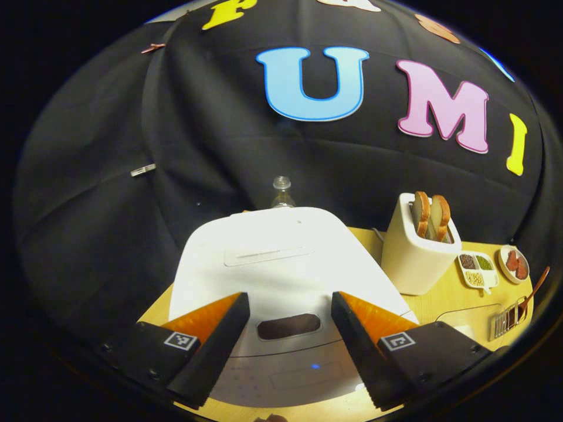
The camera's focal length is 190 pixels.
1. Compare pixel (314, 300) with the lidded rice cooker located at (275, 264): which one is closer to the camera?
pixel (314, 300)
2. what depth is pixel (287, 170) at
[metres]
roughly 0.555 meters
3. What's the camera's distance to pixel (212, 145)? [metres]
roughly 0.563 meters
4. Which one is more in the foreground, pixel (441, 208) or pixel (308, 92)?
pixel (441, 208)
5. I'd like the distance from the camera to pixel (151, 264). [metres]
roughly 0.662 meters
